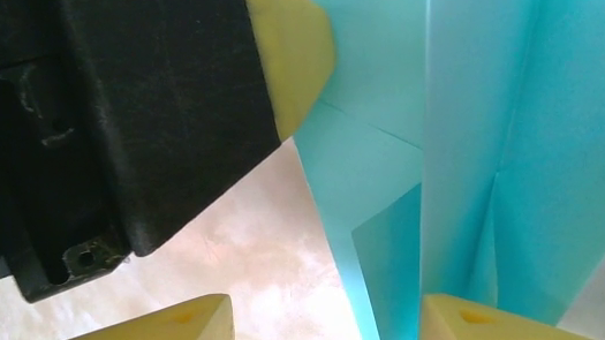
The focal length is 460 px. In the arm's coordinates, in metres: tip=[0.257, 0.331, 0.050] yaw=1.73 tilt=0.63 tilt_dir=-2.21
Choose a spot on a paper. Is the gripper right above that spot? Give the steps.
Paper: at (475, 93)
Spot straight below the gripper: (383, 272)
Gap right in the picture: about 0.025 m
Gap up in the picture: about 0.047 m
Picture right, in the arm's axes = (cos(yaw), sin(yaw)) = (cos(1.73), sin(1.73)) = (-0.159, 0.987)
Picture up, in the arm's axes = (-sin(yaw), cos(yaw)) = (-0.987, -0.159)
Move = gap right * picture right + gap up * picture up = 0.025 * (-0.159, 0.987) + 0.047 * (-0.987, -0.159) = (-0.050, 0.017) m
New position = tip + move = (0.257, 0.331) + (-0.050, 0.017) = (0.207, 0.348) m
Distance to move = sqrt((-0.050)^2 + 0.017^2) = 0.053 m
Lined up (within 0.02 m)? 0.053 >= 0.02, so no
